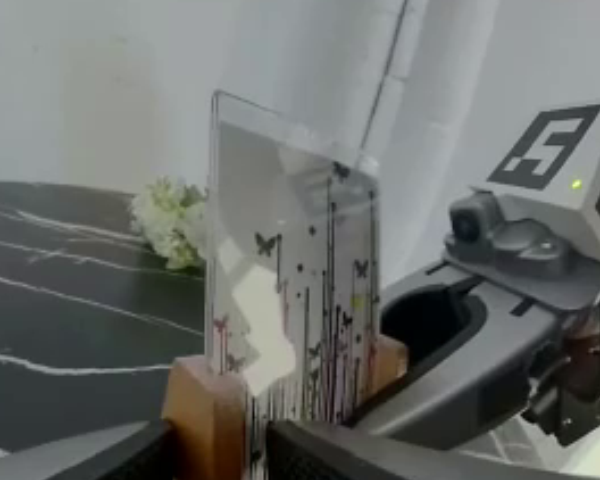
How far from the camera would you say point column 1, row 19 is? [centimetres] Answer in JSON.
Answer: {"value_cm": 33.7}
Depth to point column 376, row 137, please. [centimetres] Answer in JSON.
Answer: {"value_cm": 75.5}
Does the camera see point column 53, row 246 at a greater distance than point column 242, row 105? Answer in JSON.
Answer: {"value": true}
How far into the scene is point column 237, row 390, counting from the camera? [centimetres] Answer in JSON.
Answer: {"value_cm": 9.3}
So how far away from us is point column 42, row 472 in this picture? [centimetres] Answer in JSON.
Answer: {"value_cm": 5.0}
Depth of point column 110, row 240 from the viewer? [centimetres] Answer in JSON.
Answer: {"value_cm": 36.0}
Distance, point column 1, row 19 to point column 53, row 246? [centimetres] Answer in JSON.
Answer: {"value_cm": 39.0}
